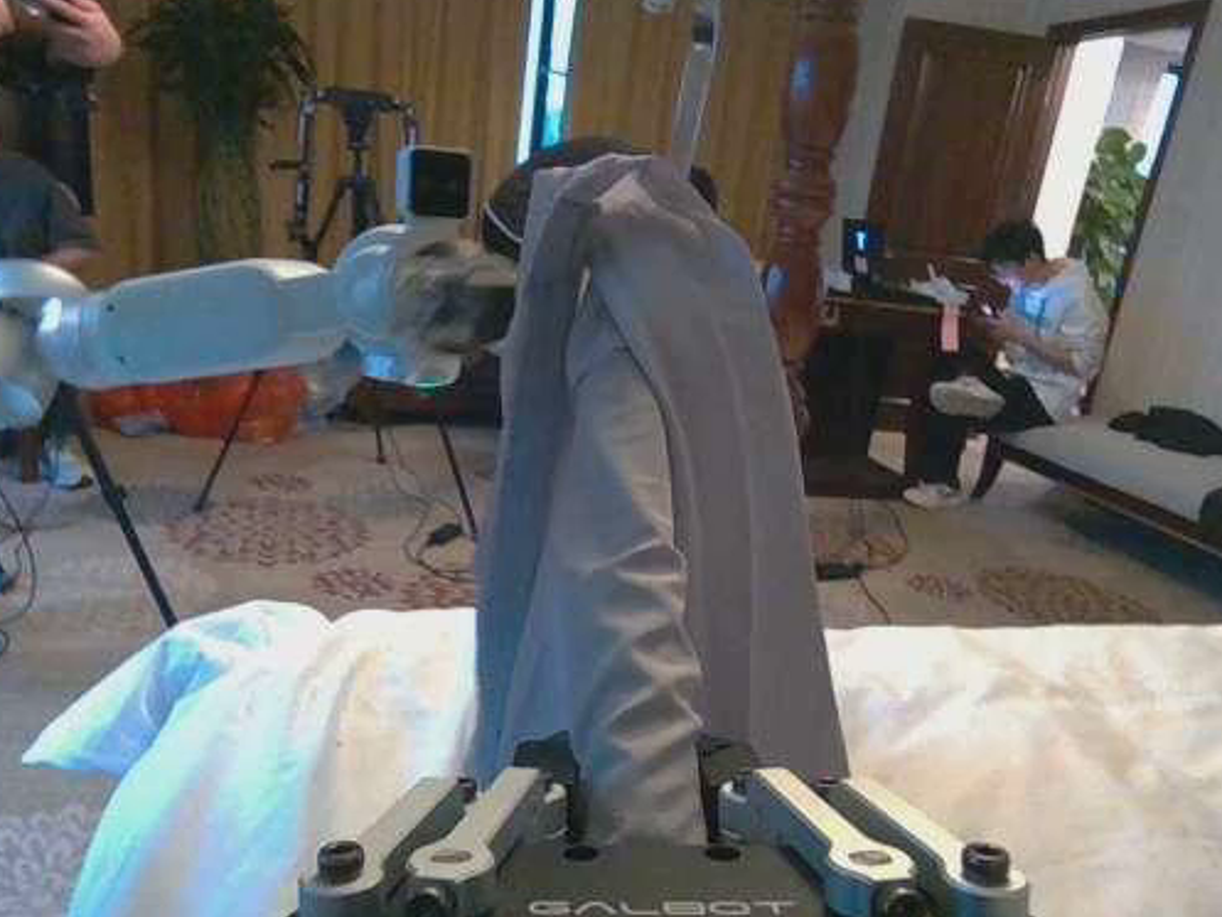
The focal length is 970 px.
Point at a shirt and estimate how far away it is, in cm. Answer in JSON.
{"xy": [1065, 310], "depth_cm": 370.7}
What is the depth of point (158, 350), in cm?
65.6
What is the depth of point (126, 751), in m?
0.794
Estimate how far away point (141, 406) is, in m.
3.588
